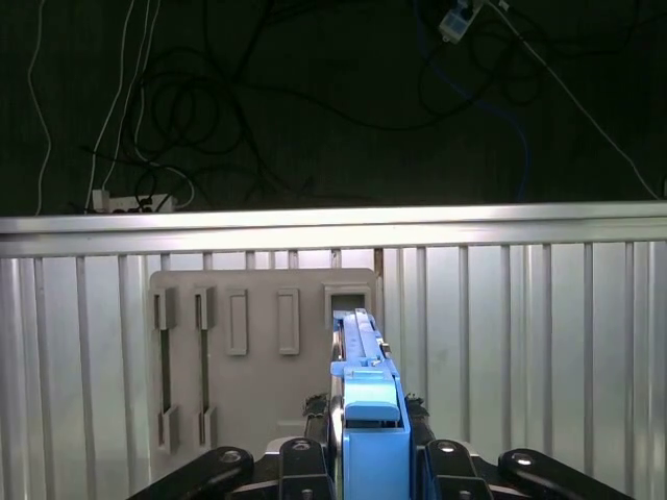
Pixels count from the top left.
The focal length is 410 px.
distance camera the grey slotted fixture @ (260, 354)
0.38 meters
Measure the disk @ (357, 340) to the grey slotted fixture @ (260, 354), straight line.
0.20 meters
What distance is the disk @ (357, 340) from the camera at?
0.19 meters
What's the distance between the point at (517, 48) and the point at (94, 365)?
1.34 meters
